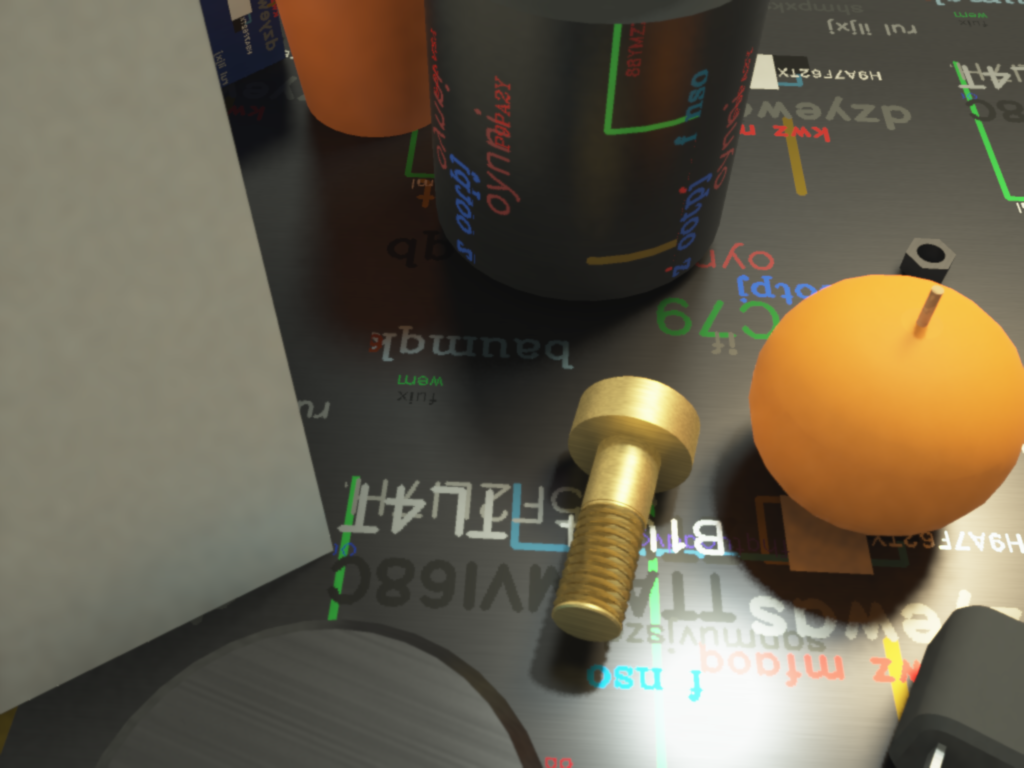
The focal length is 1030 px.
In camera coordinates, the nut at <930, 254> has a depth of 0.311 metres.
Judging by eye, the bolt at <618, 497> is 0.232 metres from the camera.
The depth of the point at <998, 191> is 0.335 metres.
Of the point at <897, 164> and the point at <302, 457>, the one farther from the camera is the point at <897, 164>.
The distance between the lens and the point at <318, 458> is 0.265 metres.
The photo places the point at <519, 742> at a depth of 0.186 metres.
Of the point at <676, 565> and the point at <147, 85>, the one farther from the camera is the point at <676, 565>.
